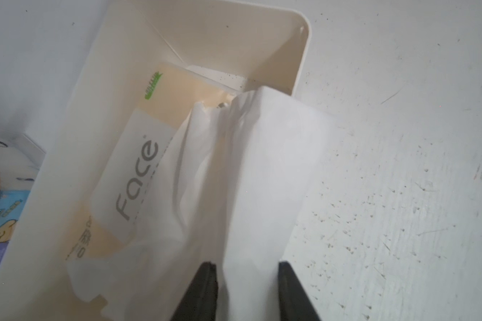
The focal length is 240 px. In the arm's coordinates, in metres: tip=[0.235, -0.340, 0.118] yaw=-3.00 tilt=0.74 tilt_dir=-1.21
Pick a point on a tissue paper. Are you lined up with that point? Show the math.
Tissue paper: pixel (265, 167)
Spot straight below the gripper: (247, 271)
Error right in the image ~ 0.009 m
Error up in the image ~ 0.036 m
Image right, in the arm's axes = (cos(yaw), sin(yaw)) = (cos(-3.00), sin(-3.00)) = (-0.990, -0.141)
Image up, in the arm's axes = (-sin(yaw), cos(yaw)) = (0.141, -0.990)
Move = error right * image right + error up * image up = 0.009 * (-0.990, -0.141) + 0.036 * (0.141, -0.990) = (-0.004, -0.037) m
New position = tip + move = (0.235, -0.340) + (-0.004, -0.037) = (0.231, -0.377) m
Length of the move = sqrt((-0.004)**2 + (-0.037)**2) = 0.037 m
Lined up (within 0.02 m)? 0.037 >= 0.02, so no
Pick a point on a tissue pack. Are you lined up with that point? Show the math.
Tissue pack: pixel (137, 182)
Spot straight below the gripper: (247, 271)
Error right in the image ~ -0.074 m
Error up in the image ~ 0.036 m
Image right, in the arm's axes = (cos(yaw), sin(yaw)) = (cos(-3.00), sin(-3.00)) = (-0.990, -0.141)
Image up, in the arm's axes = (-sin(yaw), cos(yaw)) = (0.141, -0.990)
Move = error right * image right + error up * image up = -0.074 * (-0.990, -0.141) + 0.036 * (0.141, -0.990) = (0.078, -0.025) m
New position = tip + move = (0.235, -0.340) + (0.078, -0.025) = (0.313, -0.365) m
Length of the move = sqrt(0.078**2 + (-0.025)**2) = 0.082 m
Lined up (within 0.02 m)? 0.082 >= 0.02, so no
